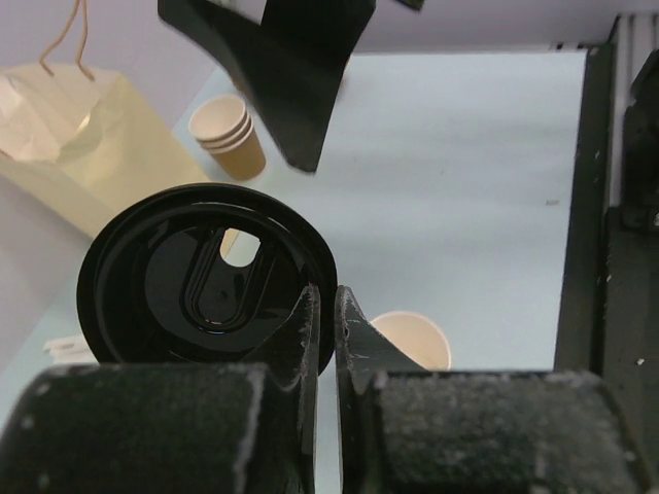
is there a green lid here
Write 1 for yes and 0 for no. 0
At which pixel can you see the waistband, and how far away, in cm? Waistband not found
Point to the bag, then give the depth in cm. (94, 144), 37 cm
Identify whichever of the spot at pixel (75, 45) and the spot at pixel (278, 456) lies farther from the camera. The spot at pixel (75, 45)
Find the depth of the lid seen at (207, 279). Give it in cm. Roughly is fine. Around 15 cm
